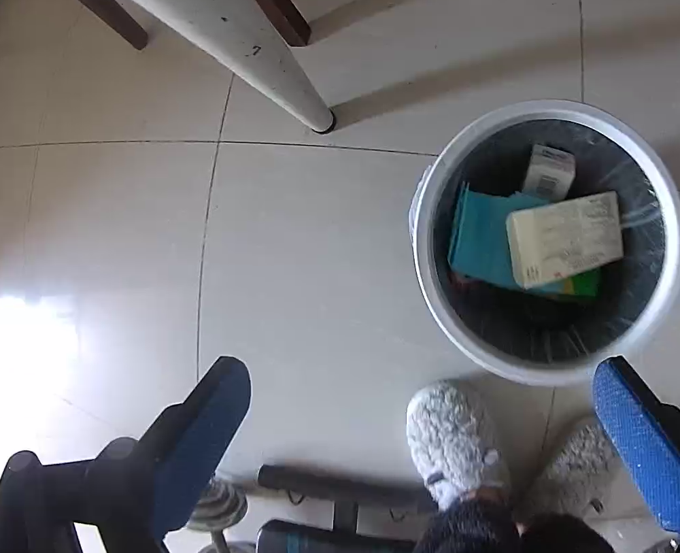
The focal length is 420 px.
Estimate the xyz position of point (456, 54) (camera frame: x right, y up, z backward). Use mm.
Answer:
(170, 341, -558)

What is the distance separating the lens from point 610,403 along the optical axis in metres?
0.090

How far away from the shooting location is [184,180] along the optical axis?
0.679 m

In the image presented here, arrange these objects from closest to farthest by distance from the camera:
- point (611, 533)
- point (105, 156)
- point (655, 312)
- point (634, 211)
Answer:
point (655, 312) < point (634, 211) < point (611, 533) < point (105, 156)

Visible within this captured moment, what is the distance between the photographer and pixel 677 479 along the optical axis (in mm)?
56

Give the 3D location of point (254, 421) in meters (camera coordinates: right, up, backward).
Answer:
(-0.150, -0.243, -0.666)

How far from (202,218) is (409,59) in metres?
0.421

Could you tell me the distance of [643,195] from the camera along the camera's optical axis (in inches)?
11.96

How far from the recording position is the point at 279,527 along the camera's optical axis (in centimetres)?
59.3

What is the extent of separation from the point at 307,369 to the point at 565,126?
0.494 m

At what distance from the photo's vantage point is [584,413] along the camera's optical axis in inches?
21.14

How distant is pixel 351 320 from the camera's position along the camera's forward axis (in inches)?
24.26

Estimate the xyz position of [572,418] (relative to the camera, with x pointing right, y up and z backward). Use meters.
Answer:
(0.344, -0.229, -0.542)

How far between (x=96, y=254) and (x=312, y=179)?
1.582 ft

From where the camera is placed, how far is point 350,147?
605 millimetres

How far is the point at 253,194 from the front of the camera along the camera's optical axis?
0.646m

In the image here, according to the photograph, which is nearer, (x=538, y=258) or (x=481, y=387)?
(x=538, y=258)

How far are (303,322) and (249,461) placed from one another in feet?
0.920

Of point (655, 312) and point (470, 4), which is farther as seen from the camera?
point (470, 4)

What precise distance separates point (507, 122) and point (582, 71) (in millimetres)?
358

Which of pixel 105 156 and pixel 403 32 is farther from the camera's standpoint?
pixel 105 156

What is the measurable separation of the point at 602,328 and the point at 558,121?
0.201 metres

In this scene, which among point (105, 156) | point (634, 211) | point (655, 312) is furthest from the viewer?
point (105, 156)
